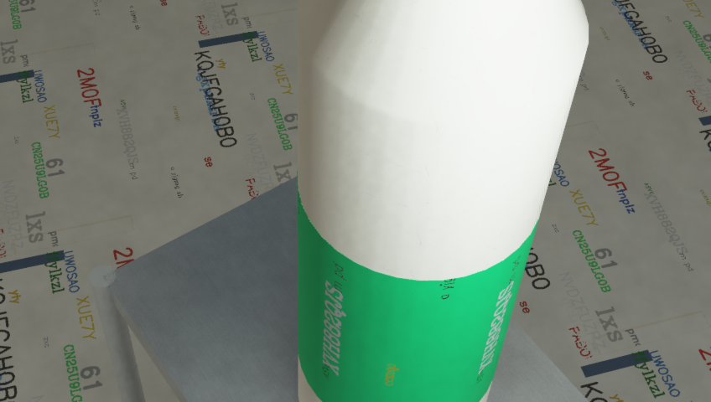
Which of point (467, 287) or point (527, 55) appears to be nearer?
point (527, 55)

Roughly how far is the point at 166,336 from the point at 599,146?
35.85 inches

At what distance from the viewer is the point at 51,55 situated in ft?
4.592

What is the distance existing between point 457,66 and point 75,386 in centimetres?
90.2

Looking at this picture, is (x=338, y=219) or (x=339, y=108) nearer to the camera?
(x=339, y=108)

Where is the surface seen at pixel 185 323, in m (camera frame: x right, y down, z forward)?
(-0.082, 0.059, 0.533)

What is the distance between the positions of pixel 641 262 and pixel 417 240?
3.084ft

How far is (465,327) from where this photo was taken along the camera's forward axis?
1.304ft

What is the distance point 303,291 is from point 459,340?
0.064 m

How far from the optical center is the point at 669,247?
125.3 cm

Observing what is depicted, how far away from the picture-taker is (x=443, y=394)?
0.435 meters

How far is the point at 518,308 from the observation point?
1194mm

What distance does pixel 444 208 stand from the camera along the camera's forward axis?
13.24 inches

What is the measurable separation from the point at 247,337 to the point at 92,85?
0.909 meters

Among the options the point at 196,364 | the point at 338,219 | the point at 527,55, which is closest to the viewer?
the point at 527,55

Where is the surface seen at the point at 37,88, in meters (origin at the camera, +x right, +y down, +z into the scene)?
(-0.393, -0.139, 1.364)

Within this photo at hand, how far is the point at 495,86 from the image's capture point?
0.995ft

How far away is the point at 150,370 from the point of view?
1.130 meters

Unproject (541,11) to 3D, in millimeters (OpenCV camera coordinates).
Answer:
(51, -52, 303)

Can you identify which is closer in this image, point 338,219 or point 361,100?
point 361,100

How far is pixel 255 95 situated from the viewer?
137.1 cm

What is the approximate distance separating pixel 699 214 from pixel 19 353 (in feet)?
2.537

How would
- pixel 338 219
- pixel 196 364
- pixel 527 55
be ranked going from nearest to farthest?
pixel 527 55 → pixel 338 219 → pixel 196 364
